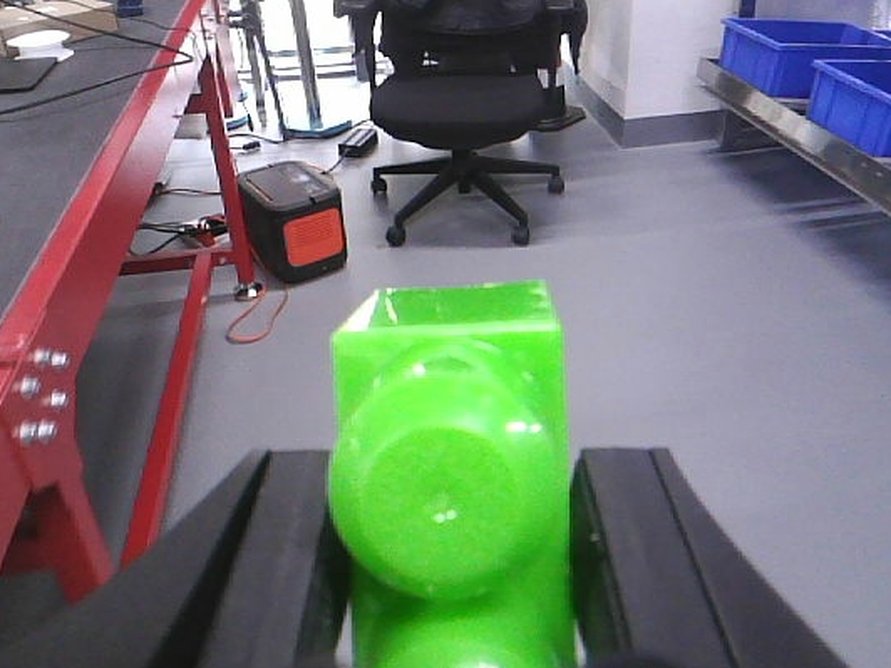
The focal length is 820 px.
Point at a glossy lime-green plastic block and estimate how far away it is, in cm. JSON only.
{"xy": [449, 476], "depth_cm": 8.8}
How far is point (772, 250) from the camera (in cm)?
234.5
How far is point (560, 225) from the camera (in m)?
2.552
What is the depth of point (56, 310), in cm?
82.2
